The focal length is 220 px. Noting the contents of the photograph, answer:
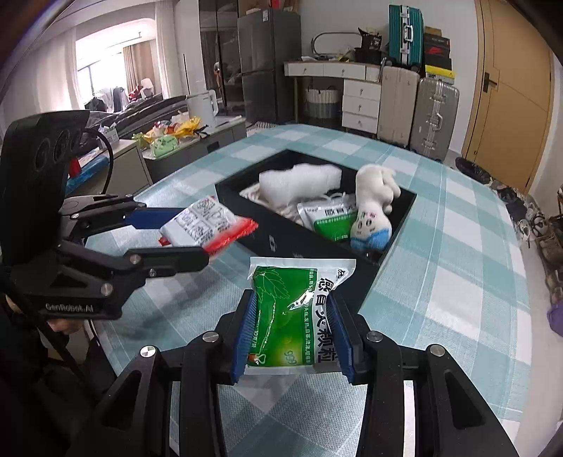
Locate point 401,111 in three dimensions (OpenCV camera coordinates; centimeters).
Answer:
(89.0, -107.3, 134.6)

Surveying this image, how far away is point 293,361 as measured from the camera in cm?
10.0

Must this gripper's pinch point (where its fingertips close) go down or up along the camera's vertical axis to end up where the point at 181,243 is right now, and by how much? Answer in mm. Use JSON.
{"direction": "up", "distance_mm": 37}

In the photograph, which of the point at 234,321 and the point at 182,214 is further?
the point at 182,214

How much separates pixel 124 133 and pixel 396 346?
77.12 inches

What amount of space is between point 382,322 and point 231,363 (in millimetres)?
153

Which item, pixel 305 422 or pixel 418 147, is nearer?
pixel 305 422

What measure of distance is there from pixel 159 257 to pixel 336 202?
16.8 cm

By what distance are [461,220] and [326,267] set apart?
0.31m

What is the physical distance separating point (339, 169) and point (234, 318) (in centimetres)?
19.9

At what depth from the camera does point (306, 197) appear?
21.7 centimetres

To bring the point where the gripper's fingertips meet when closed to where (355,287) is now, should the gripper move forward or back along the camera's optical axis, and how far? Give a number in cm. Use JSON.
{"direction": "forward", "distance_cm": 3.1}

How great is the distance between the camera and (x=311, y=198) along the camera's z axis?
0.726ft

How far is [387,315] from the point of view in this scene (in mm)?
181

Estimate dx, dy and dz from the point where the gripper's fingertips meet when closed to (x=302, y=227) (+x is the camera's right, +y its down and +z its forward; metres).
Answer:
(0.007, -0.049, 0.032)

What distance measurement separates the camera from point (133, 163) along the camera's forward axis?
1.958 feet

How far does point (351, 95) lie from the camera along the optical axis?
1509 millimetres

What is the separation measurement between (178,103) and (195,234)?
208.1cm

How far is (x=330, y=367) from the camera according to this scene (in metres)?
0.10

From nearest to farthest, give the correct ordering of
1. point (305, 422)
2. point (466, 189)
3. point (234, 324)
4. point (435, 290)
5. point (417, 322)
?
point (234, 324) < point (305, 422) < point (417, 322) < point (435, 290) < point (466, 189)

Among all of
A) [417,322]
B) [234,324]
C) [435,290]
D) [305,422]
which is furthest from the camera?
[435,290]

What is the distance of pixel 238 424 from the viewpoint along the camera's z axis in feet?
0.38

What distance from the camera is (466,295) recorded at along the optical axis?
184 mm

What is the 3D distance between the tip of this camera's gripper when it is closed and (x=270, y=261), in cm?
3.0

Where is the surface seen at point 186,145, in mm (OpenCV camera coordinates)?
(-475, -447, 820)

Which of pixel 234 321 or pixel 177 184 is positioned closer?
pixel 234 321

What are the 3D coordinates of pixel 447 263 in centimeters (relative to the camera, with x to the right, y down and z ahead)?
(19.5, 2.4, 21.9)
